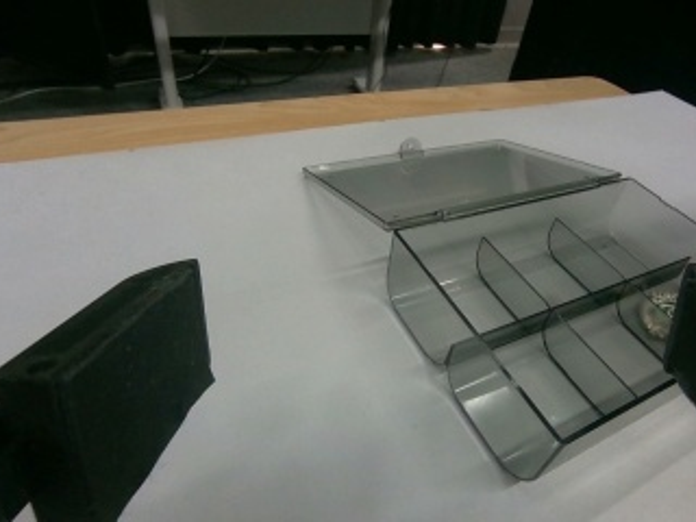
Query: Does pixel x=305, y=109 appear closer to the camera than the brooch at pixel x=657, y=312 in this picture? Return a boolean.
Result: False
Query: i need the depth for pixel x=151, y=179
A rough figure will do.
Result: About 32 cm
Query: How far away does pixel x=162, y=386 sit from the point where this was shot? A rough figure will do.
Result: About 8 cm
Query: Find the depth of pixel x=594, y=146. A rough figure will do.
Result: About 42 cm
